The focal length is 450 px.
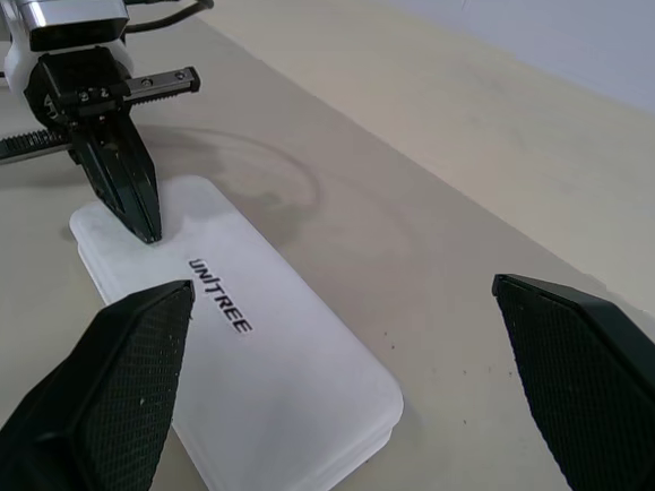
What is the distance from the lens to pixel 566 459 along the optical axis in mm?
75

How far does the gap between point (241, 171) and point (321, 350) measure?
17.7 cm

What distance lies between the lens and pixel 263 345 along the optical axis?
212 mm

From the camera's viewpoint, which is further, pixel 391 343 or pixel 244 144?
pixel 244 144

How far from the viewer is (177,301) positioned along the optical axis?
9.1cm

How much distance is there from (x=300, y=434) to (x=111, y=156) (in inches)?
6.78

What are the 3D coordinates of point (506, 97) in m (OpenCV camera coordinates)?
(0.218, -0.180, 0.555)

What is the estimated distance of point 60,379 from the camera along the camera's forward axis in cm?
5.9

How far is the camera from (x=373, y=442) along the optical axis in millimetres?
195

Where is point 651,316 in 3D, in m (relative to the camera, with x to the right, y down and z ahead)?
(0.213, 0.047, 0.298)

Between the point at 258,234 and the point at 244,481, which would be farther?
the point at 258,234

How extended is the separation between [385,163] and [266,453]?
0.272m

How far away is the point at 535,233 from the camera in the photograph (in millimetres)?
352

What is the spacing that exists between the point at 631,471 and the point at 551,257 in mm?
299

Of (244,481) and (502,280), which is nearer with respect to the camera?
(502,280)

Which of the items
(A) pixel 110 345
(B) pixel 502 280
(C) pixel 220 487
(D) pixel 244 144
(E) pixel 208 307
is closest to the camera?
(A) pixel 110 345

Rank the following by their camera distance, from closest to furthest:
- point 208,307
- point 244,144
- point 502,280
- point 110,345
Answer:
point 110,345 < point 502,280 < point 208,307 < point 244,144

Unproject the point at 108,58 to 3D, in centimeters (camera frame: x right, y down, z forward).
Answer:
(-11.7, -10.0, 23.3)

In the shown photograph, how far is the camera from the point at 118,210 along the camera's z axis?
0.234 metres

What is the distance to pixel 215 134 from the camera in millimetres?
372

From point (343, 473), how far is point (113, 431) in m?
0.147

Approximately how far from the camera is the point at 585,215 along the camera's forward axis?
15.10 inches

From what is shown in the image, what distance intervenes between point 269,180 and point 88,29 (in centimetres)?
15.9
